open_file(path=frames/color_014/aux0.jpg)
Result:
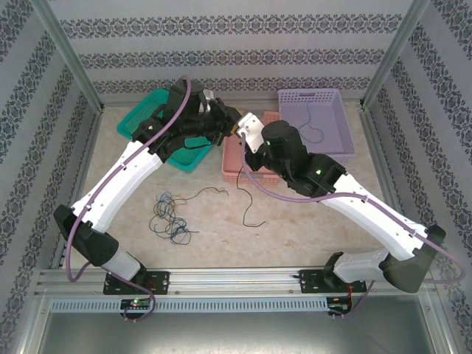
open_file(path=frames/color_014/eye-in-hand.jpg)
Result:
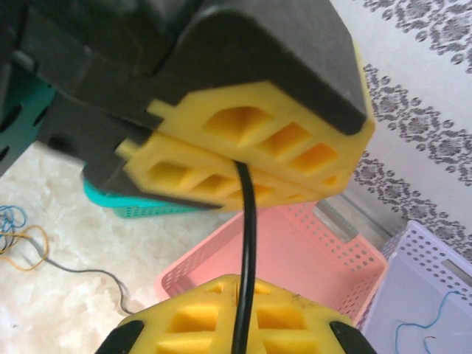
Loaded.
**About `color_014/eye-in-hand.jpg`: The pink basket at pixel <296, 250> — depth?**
50.2 cm

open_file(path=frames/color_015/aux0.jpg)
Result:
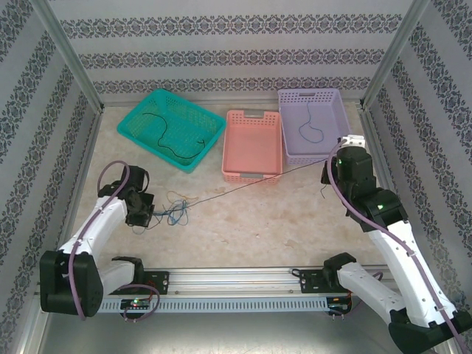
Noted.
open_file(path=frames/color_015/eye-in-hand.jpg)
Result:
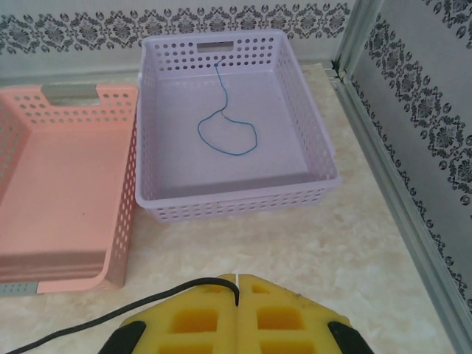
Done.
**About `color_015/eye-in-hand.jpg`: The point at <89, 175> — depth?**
43.9 cm

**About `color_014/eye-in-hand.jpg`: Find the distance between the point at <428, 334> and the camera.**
48.3 cm

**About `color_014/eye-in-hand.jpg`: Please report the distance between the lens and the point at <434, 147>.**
48.7 cm

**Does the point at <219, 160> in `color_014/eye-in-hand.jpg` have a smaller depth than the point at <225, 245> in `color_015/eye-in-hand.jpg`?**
Yes

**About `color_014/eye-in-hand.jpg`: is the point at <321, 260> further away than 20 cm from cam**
Yes

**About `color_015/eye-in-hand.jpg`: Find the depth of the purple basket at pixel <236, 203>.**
36.9 cm

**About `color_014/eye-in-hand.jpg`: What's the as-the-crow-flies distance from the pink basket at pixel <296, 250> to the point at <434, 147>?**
29.4 cm

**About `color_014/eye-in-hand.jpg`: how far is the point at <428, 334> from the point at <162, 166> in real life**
59.9 cm

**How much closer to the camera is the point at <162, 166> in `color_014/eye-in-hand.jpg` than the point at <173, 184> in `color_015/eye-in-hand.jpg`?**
36.9 cm

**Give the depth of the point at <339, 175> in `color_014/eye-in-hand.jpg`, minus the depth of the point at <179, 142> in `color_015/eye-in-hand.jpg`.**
-40.0 cm

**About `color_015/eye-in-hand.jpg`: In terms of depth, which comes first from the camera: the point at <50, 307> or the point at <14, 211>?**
The point at <50, 307>

